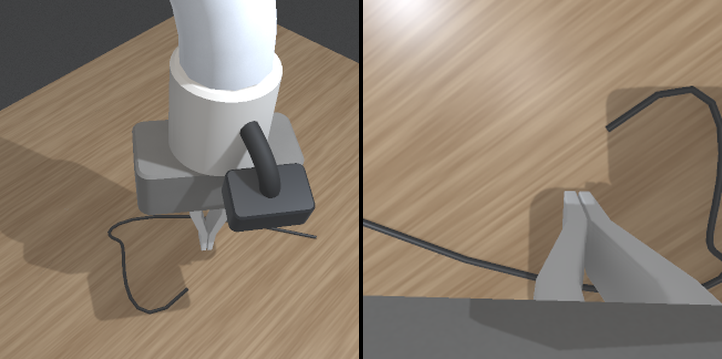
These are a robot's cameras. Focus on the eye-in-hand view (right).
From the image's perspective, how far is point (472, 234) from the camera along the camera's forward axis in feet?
0.601

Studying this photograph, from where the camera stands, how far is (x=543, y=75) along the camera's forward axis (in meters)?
0.157

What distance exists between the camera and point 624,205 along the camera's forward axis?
184 millimetres

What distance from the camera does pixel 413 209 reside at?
0.176 m

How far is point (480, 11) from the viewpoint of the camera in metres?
0.145

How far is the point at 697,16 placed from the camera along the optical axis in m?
0.154

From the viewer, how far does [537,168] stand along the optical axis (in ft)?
0.568

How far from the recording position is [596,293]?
202mm

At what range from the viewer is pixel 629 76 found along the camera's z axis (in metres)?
0.161
